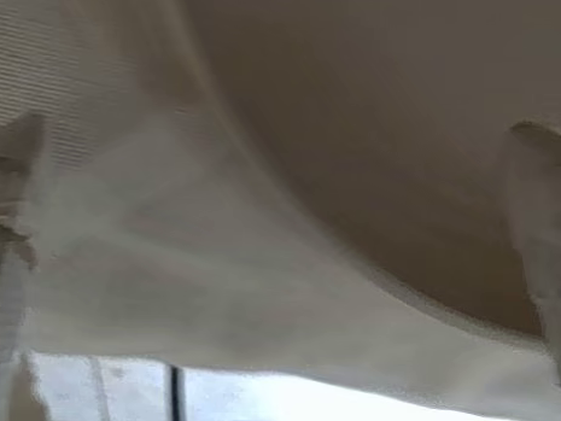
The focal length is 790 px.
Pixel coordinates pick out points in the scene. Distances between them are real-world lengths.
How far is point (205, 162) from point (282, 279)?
0.030m

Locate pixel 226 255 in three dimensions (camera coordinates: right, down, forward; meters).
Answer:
(-0.011, 0.009, 0.152)

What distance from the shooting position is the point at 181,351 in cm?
16.8

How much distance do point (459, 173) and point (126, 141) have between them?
2.53 inches

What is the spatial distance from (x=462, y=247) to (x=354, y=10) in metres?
0.049

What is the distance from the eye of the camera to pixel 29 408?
60.8 cm

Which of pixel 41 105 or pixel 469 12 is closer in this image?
pixel 41 105

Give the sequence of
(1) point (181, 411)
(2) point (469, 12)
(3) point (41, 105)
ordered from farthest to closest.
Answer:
(1) point (181, 411)
(2) point (469, 12)
(3) point (41, 105)

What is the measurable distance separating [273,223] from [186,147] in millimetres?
23

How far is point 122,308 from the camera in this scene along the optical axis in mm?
156

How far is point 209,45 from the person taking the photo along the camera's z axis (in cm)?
13.2

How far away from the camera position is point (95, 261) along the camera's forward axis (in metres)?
0.149

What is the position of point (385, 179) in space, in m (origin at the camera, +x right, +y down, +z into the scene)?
(0.019, -0.006, 0.147)

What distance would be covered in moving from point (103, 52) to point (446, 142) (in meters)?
0.068

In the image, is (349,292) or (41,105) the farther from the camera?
(349,292)

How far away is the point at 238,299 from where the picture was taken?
15.8cm

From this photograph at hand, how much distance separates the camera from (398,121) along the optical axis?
150mm

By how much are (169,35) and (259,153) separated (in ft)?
0.083

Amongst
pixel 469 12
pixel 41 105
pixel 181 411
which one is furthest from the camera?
pixel 181 411

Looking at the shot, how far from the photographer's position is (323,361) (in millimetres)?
171

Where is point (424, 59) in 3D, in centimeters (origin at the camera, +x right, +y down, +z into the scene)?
(2.7, -2.9, 15.2)

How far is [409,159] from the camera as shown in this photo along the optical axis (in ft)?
0.493

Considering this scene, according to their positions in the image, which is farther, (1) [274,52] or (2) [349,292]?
(2) [349,292]
